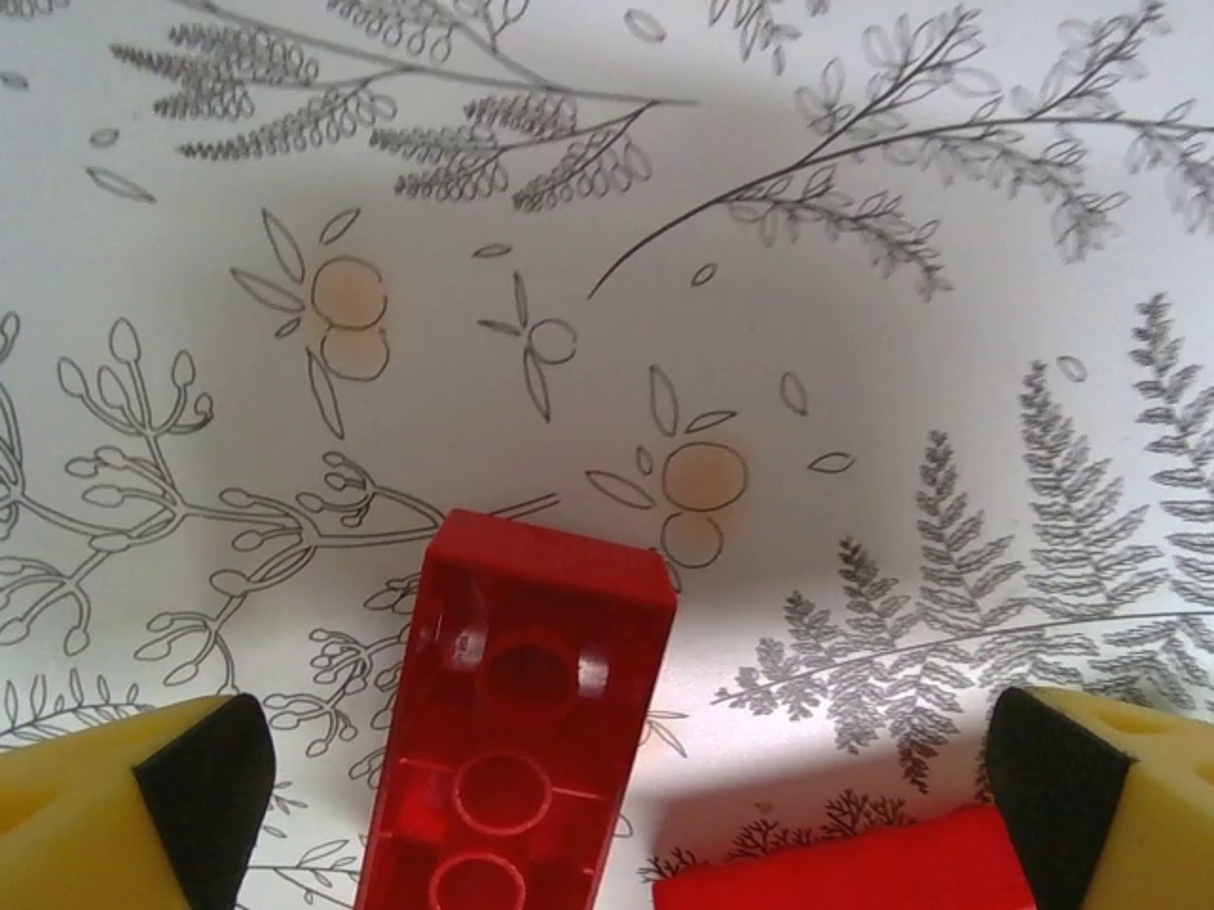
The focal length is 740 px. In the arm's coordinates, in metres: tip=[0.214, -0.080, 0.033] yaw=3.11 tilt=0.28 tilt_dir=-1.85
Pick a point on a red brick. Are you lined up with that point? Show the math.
Red brick: at (516, 740)
Spot straight below the gripper: (625, 710)
Offset right in the picture ≈ -0.015 m
Offset up in the picture ≈ -0.003 m
Picture right, in the arm's axes = (cos(yaw), sin(yaw)) = (cos(3.11), sin(3.11)) = (-1.000, 0.032)
Picture up, in the arm's axes = (-sin(yaw), cos(yaw)) = (-0.032, -1.000)
Move = offset right · picture right + offset up · picture up = -0.015 · (-1.000, 0.032) + (-0.003) · (-0.032, -1.000) = (0.015, 0.003) m
Target = tip + move = (0.214, -0.080) + (0.015, 0.003) = (0.229, -0.077) m
Length of the move = √(0.015² + 0.003²) = 0.015 m
Lined up (within 0.02 m)? 0.015 < 0.02, so yes
